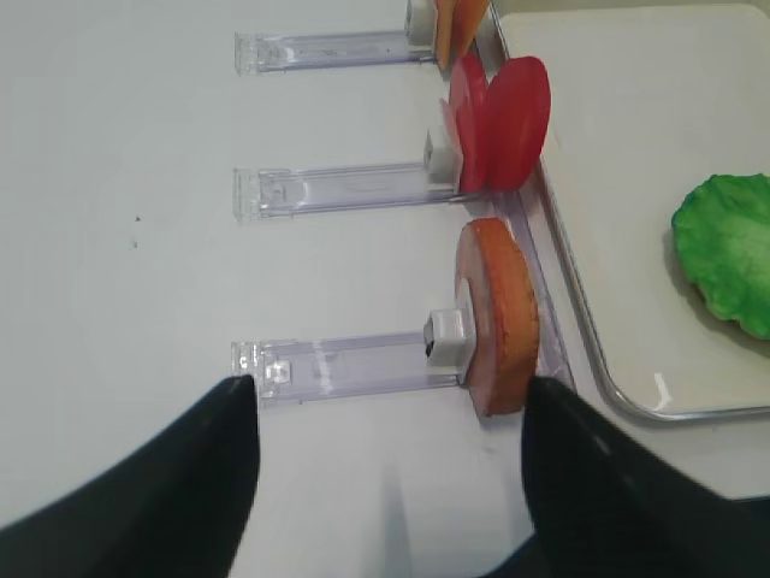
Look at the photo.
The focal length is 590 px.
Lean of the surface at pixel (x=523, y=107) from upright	57°
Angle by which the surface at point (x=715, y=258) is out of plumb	87°
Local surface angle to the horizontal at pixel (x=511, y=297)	17°
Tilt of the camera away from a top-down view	28°
